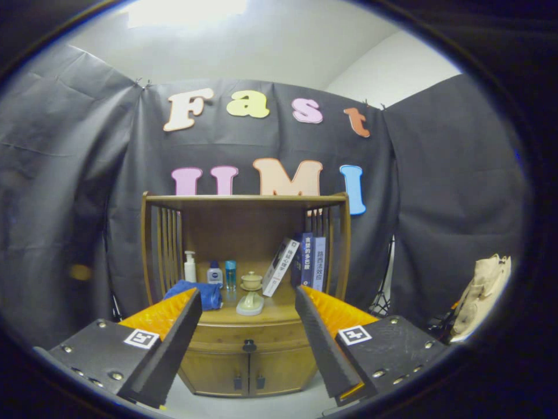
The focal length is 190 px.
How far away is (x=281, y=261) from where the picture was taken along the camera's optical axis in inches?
25.05

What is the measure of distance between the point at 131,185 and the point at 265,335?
0.88 m

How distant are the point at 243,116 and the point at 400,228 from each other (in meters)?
1.24

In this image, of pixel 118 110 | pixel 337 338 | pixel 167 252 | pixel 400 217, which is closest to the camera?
pixel 337 338

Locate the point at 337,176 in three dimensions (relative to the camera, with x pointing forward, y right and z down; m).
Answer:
(0.995, 0.326, -0.205)

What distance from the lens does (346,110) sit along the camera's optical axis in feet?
3.66

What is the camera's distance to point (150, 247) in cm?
41.2

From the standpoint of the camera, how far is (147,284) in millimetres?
371

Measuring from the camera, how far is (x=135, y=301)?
1.945ft

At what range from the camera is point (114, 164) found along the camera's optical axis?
62.0cm

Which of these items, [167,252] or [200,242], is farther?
[200,242]

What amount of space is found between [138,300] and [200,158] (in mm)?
844

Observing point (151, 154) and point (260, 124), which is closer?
point (151, 154)

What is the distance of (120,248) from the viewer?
0.60 m

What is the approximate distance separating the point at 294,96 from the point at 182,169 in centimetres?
88.5

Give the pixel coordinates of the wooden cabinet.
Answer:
[245,361]

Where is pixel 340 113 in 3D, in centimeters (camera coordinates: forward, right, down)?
(109.3, 44.2, -73.8)

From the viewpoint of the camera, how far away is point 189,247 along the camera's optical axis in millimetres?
732

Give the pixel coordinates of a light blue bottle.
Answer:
(231, 273)
